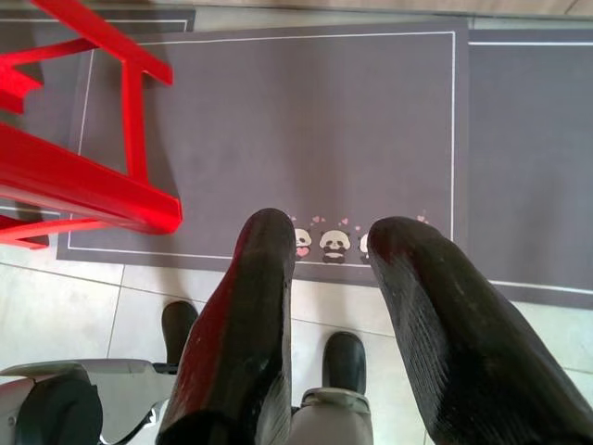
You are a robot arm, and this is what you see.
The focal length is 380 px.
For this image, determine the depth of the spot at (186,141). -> 702 millimeters, roughly.
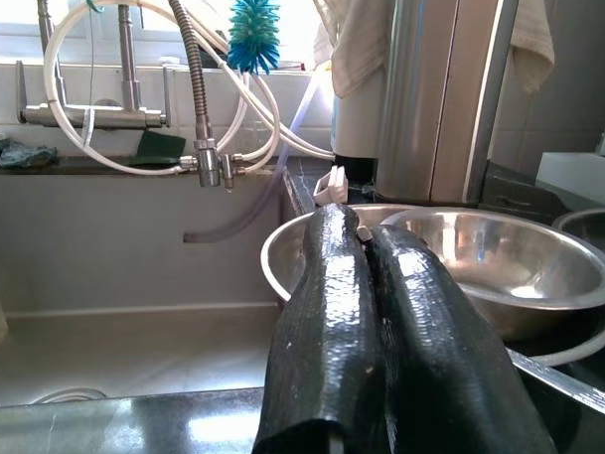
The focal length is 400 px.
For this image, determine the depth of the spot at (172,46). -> 589 millimeters, roughly.
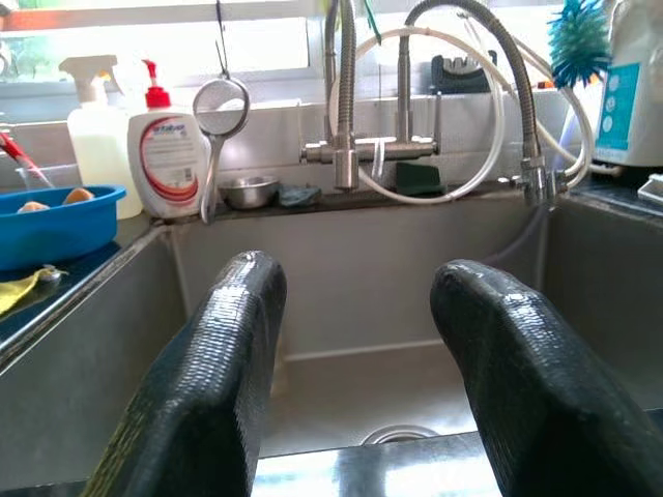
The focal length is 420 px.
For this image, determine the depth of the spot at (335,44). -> 506 millimeters, roughly.
